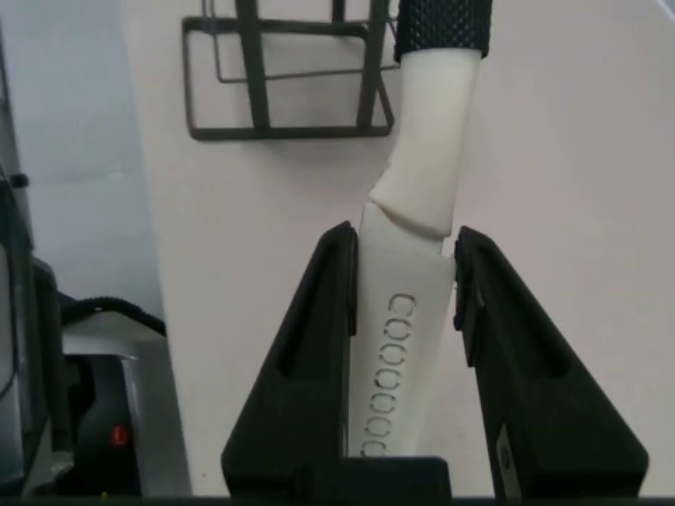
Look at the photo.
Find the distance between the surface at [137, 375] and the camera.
The depth is 0.804 meters.
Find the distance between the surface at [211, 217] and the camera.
The depth is 0.282 meters.
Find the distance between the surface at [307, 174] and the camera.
The depth is 0.300 meters.
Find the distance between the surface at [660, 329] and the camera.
The depth is 0.263 meters.
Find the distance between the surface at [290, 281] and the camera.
The depth is 0.266 meters.
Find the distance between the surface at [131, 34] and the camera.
The depth is 0.347 meters.
